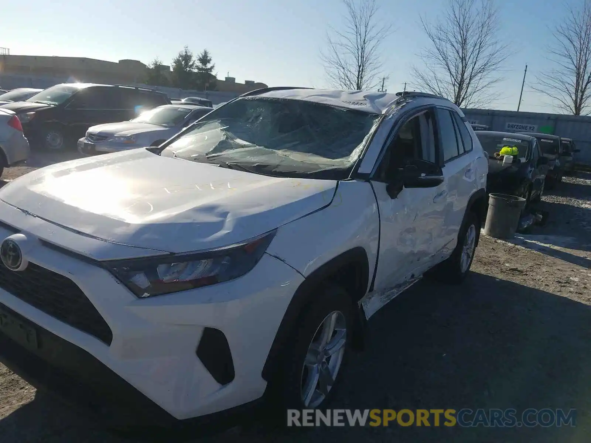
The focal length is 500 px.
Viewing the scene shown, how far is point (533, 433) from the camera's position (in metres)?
3.04

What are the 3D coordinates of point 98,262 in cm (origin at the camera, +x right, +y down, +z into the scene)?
(-81, 17, 204)

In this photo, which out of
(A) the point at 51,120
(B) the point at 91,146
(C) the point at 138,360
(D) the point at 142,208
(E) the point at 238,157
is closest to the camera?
(C) the point at 138,360

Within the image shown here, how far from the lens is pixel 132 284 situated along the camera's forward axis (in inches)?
79.1

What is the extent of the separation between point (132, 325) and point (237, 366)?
48 cm

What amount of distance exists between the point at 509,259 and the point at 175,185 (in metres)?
5.41

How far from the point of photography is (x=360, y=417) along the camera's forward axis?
300 cm

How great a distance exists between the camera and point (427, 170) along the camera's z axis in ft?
10.9

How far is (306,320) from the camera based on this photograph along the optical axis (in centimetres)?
245

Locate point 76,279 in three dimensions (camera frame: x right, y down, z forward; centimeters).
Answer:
(-89, 24, 203)

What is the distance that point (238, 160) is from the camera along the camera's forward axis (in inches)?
133

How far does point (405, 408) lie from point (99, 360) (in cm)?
196

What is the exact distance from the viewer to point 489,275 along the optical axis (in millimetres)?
6008

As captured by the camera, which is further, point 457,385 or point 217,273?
point 457,385

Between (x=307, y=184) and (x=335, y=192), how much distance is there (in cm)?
18

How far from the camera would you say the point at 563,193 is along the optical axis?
14883 mm

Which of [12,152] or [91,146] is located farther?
[91,146]

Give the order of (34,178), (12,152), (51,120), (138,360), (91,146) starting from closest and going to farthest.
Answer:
(138,360) → (34,178) → (12,152) → (91,146) → (51,120)

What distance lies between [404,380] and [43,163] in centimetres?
1097

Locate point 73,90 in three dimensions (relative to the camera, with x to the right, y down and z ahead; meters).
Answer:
(-6.20, -3.67, 13.94)

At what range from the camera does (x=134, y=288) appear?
6.57 feet

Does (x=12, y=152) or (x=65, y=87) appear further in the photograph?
(x=65, y=87)

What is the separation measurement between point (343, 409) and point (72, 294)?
177 cm
